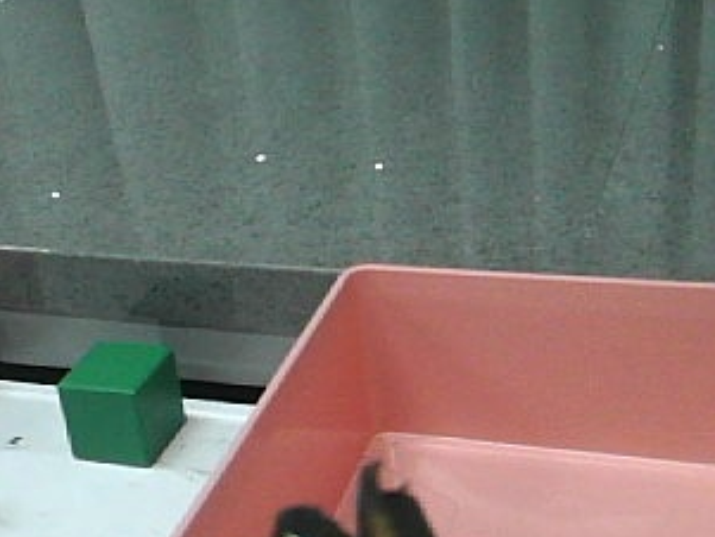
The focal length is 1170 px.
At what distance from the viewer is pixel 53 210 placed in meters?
0.736

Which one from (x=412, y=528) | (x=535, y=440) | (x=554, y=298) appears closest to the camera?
(x=412, y=528)

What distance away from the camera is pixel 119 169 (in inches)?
31.28

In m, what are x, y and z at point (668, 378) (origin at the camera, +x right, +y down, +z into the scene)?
(0.153, 0.055, 0.582)

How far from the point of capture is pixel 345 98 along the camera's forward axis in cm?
90.0

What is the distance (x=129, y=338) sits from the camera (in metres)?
0.693

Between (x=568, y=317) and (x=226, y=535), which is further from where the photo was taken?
(x=568, y=317)

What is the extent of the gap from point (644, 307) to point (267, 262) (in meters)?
0.204

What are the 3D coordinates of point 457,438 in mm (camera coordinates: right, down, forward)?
(54, 92, 633)

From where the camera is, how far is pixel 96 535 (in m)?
0.593

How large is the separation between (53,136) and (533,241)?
0.401 meters

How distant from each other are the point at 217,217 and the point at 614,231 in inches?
9.24

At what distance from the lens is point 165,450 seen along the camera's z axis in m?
0.654

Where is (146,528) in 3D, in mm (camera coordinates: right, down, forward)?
(-108, 132, 593)

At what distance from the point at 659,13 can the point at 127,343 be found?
63.0cm

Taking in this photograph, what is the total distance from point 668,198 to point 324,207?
0.203 m

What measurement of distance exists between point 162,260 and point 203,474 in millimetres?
122

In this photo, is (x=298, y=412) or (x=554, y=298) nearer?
(x=298, y=412)

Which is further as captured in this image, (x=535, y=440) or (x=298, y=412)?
(x=535, y=440)

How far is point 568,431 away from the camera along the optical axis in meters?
0.612

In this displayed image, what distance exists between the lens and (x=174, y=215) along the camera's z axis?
71.8 centimetres

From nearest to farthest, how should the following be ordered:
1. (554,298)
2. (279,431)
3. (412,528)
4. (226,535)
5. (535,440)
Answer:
1. (412,528)
2. (226,535)
3. (279,431)
4. (554,298)
5. (535,440)

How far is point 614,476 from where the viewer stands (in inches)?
23.43
